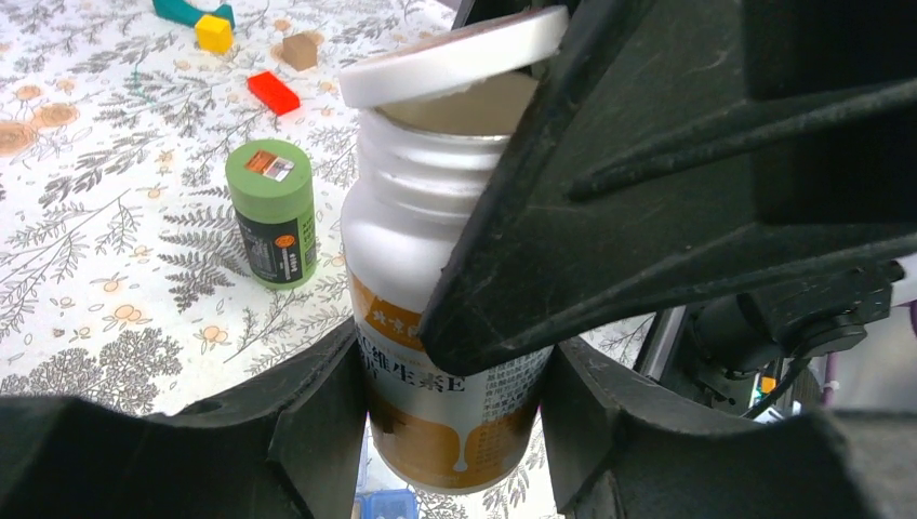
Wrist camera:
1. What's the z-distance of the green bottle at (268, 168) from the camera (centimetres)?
28.0 centimetres.
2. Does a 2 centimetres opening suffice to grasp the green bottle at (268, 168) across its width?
Nope.
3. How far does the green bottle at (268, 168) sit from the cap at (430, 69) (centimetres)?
24.6 centimetres.
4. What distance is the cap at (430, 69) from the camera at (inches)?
2.5 inches.
